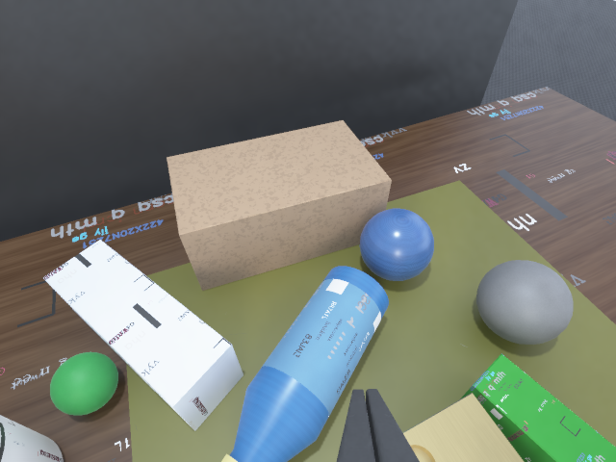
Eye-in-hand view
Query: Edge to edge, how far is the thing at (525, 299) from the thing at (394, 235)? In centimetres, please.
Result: 4.3
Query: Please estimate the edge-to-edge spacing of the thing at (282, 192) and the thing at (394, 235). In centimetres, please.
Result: 0.3
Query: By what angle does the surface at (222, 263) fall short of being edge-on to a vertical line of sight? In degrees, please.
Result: 0
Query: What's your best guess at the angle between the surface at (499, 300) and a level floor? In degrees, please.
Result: 62
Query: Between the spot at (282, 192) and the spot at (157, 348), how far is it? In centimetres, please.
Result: 15.6
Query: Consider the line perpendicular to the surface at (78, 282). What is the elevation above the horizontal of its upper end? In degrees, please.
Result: 90
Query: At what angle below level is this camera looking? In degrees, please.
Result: 47
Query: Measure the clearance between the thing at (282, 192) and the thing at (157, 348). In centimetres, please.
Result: 3.4
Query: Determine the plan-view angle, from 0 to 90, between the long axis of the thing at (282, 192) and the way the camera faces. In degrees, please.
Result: 71
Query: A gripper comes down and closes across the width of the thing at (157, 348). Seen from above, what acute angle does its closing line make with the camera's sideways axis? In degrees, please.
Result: 52
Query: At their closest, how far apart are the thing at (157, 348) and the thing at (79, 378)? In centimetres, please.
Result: 0.6
